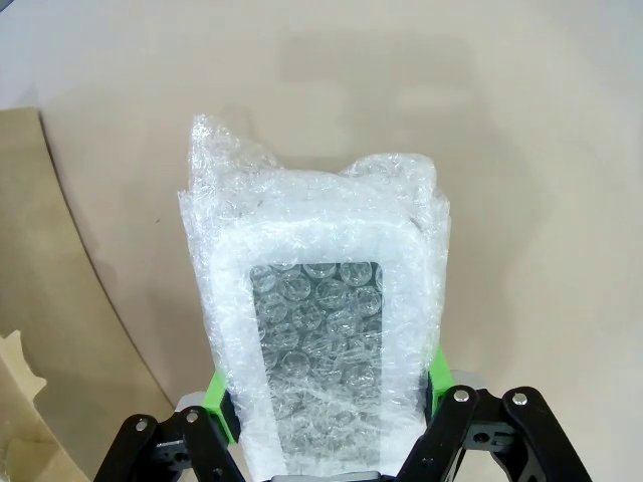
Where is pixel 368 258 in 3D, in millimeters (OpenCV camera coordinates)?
(12, 3, 103)

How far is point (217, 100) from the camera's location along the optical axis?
5.80 inches

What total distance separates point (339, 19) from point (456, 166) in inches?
3.13

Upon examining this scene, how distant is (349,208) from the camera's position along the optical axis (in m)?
0.103

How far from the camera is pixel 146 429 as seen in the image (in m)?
0.092

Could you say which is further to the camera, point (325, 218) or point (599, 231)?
point (599, 231)

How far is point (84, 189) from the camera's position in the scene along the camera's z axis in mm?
167

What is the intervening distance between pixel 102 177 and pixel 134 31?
0.076 metres

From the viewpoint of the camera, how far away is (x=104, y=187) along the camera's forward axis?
16.6 cm

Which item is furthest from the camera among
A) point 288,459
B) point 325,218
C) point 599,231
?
point 599,231

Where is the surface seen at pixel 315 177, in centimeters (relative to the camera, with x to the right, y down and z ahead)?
(-0.3, -2.2, 11.2)

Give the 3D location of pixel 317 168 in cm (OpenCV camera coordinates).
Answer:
(-0.3, -3.4, 15.3)

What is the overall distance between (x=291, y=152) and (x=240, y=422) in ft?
0.360

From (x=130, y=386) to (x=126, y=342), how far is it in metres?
0.026

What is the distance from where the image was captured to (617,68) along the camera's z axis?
0.392 ft

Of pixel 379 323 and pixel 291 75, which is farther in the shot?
pixel 291 75

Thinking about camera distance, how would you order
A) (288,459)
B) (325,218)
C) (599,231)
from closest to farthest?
1. (325,218)
2. (288,459)
3. (599,231)

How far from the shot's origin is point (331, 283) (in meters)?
0.105

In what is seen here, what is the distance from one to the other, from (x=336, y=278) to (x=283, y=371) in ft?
0.118

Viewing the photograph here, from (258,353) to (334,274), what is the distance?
3.6cm

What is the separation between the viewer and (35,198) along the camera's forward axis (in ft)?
0.477

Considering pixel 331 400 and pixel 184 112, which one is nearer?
pixel 331 400

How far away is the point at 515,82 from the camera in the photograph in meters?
0.131
